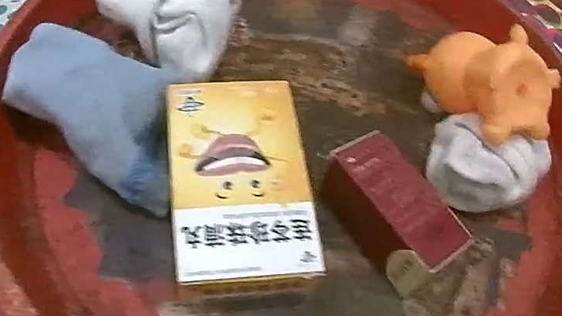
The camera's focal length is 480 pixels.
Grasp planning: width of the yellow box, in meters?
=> 0.051 m
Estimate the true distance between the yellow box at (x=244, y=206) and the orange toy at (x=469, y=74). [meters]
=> 0.129 m
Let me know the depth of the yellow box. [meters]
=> 0.171 m
